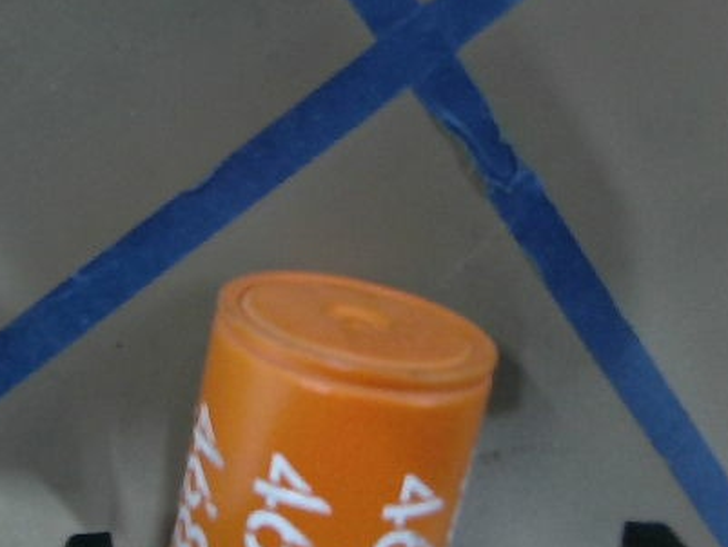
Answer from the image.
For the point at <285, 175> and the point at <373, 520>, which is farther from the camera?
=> I think the point at <285, 175>.
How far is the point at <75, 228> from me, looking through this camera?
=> 146 mm, roughly.
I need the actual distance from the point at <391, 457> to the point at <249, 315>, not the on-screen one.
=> Looks like 31 mm.
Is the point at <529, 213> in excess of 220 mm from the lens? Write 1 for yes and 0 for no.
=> 0
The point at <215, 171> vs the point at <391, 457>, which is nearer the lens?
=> Pretty sure it's the point at <391, 457>.
